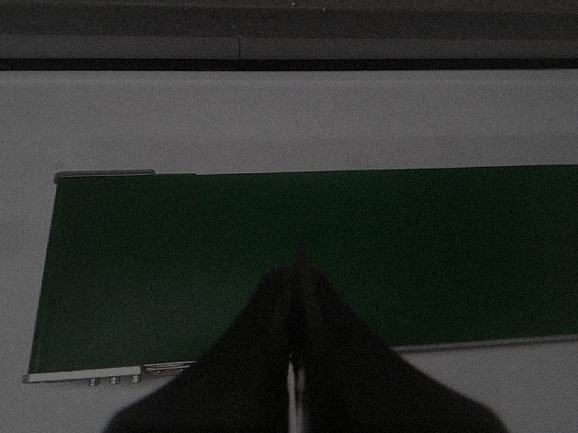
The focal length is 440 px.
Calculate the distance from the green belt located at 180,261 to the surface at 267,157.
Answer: 162mm
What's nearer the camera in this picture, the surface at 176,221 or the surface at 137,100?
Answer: The surface at 176,221
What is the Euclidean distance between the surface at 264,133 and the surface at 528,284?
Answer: 283mm
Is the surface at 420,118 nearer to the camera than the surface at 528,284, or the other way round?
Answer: The surface at 528,284
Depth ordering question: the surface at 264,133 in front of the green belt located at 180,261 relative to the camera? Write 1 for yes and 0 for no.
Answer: 0
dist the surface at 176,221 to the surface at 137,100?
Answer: 186mm
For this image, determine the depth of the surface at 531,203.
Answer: 392mm
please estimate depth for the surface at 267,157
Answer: 462mm
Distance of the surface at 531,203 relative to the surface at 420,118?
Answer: 159mm
